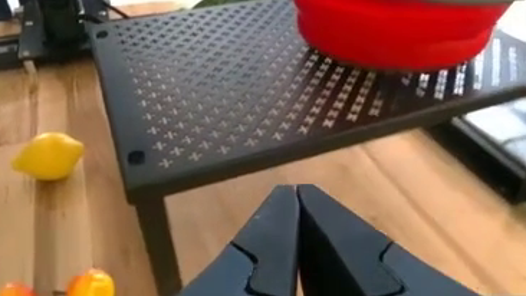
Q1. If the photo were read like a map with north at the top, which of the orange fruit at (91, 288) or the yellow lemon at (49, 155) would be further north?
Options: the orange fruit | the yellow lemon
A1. the yellow lemon

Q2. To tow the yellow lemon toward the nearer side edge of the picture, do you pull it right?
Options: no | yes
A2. no

